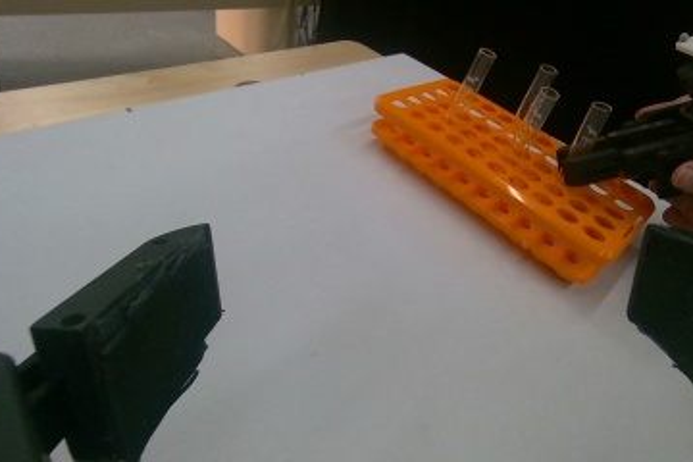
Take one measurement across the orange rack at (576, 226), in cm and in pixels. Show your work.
Real size ≈ 24.1 cm
Opposite edges: (405, 89), (623, 250)
Size in the image = √((623 − 405)² + (250 − 89)²) = 271 px
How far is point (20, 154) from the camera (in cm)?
29.7
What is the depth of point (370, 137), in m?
0.42
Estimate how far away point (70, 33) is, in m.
1.78
